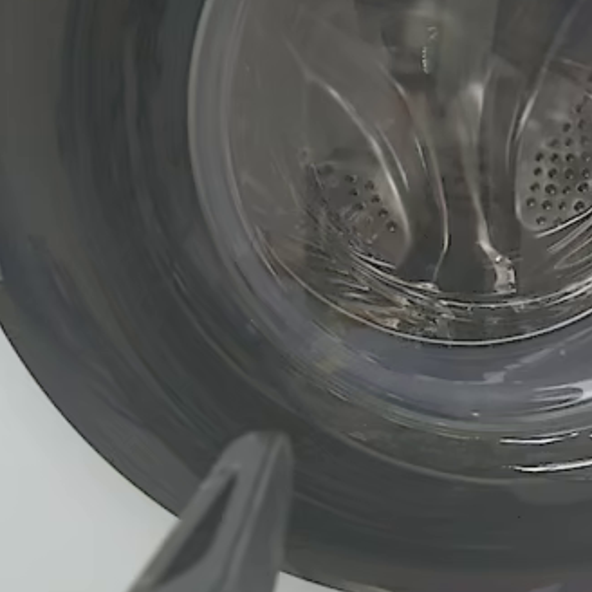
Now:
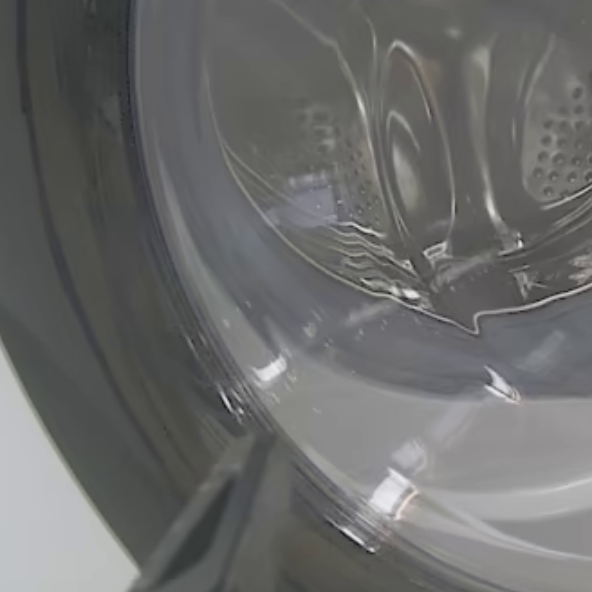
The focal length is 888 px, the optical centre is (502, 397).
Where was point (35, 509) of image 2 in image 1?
[52, 545]
